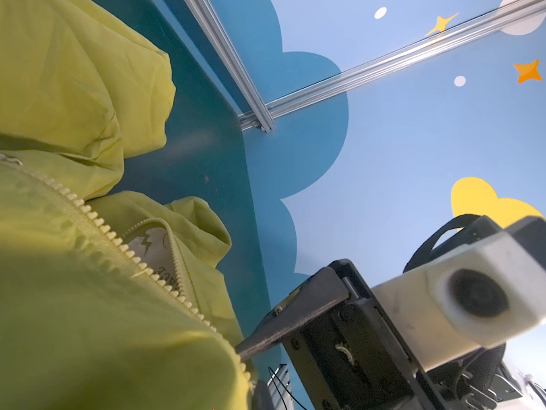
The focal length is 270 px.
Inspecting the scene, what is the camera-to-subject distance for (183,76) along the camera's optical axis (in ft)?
1.732

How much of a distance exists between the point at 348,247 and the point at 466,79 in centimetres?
47.8

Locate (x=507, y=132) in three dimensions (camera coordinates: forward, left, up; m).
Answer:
(0.720, -0.549, 0.154)

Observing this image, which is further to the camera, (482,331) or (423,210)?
(423,210)

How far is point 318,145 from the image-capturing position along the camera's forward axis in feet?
2.689

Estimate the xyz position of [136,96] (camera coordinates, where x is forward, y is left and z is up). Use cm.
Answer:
(28.1, 14.3, 10.3)

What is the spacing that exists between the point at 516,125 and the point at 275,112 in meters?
0.581

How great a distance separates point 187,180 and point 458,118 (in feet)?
2.257

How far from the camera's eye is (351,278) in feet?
0.548

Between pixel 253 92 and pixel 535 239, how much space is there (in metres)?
0.651

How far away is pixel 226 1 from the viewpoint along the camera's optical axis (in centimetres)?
52.3

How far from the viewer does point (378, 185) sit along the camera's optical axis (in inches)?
30.39

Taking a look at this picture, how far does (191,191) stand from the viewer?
0.452m

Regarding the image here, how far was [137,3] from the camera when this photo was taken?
42.9 cm

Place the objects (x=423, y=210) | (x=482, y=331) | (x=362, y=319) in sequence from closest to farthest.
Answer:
(x=482, y=331)
(x=362, y=319)
(x=423, y=210)

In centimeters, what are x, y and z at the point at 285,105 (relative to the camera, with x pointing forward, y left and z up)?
(82.9, -3.2, 26.3)

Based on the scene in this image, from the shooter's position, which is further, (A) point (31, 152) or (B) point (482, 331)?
(A) point (31, 152)

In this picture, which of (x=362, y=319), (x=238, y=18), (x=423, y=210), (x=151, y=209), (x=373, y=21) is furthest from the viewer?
(x=423, y=210)

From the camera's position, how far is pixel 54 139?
204mm

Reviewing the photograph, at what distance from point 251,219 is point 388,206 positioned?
36.9 centimetres

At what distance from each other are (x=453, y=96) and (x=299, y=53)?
40.1 cm

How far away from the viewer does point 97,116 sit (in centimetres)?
22.5

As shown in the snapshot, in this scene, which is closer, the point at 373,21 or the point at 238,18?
the point at 238,18
